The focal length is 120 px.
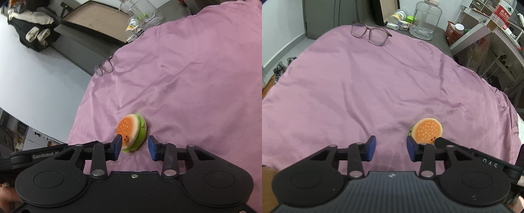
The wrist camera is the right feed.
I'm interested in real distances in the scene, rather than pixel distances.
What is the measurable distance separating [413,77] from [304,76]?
25.5cm

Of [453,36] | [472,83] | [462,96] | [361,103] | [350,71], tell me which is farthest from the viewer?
[453,36]

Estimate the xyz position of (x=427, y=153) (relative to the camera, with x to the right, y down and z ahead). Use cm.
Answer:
(2.7, 3.3, 8.4)

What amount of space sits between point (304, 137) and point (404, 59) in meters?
0.289

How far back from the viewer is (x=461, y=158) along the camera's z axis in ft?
0.258

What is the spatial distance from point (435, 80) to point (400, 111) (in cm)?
14.1

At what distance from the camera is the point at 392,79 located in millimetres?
260

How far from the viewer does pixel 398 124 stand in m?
0.216

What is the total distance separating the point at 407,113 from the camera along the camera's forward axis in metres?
0.230

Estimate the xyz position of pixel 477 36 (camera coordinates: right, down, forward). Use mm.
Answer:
(341, -290, 330)

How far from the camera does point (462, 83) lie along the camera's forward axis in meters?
0.313

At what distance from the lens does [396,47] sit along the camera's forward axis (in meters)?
0.320

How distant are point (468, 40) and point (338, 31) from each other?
0.514m

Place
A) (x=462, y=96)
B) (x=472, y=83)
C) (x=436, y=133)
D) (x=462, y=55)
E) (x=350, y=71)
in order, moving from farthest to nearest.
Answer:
(x=462, y=55)
(x=472, y=83)
(x=462, y=96)
(x=350, y=71)
(x=436, y=133)

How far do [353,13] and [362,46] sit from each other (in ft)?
2.580

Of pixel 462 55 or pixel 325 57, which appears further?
pixel 462 55

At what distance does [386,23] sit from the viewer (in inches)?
19.57

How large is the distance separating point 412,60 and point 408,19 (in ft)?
1.380

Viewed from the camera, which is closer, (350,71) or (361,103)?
(361,103)

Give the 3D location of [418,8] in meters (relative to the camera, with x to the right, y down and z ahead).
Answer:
(0.115, -0.440, 0.392)

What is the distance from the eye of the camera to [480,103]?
0.294m

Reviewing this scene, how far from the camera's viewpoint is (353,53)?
10.60 inches

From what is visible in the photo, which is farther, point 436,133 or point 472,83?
point 472,83
